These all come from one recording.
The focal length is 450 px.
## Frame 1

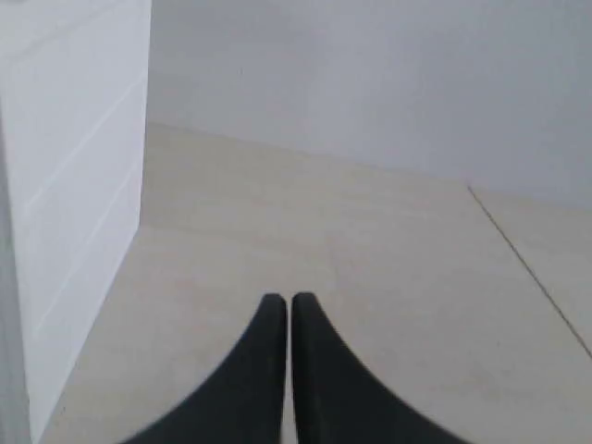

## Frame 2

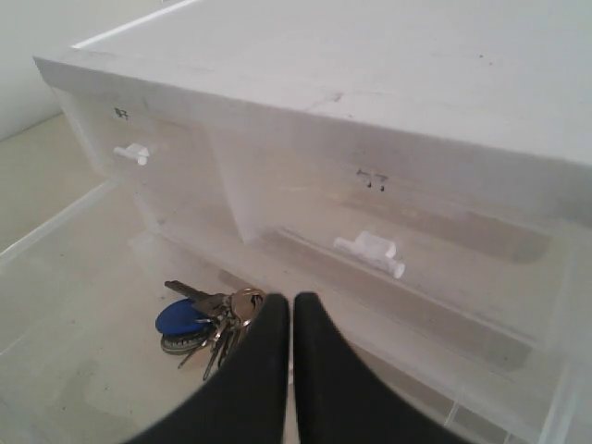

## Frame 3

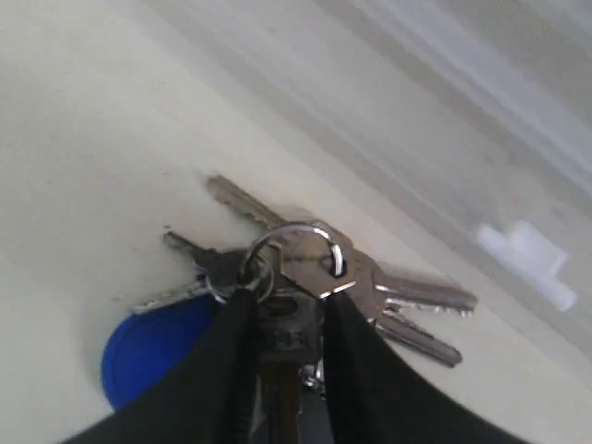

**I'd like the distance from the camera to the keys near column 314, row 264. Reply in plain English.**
Its depth is about 12.6 cm.

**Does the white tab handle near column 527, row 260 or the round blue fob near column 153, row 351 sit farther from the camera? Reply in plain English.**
Farther: the white tab handle

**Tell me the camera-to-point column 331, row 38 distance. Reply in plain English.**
About 16.1 cm from the camera.

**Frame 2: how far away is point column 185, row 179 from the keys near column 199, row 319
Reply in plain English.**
Best guess: 8.7 cm.

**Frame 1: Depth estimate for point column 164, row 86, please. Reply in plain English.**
That's 64.2 cm.

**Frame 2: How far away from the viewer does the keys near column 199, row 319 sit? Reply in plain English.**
27.8 cm or so.

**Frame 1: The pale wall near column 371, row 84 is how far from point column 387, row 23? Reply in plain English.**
Looks like 8.2 cm.

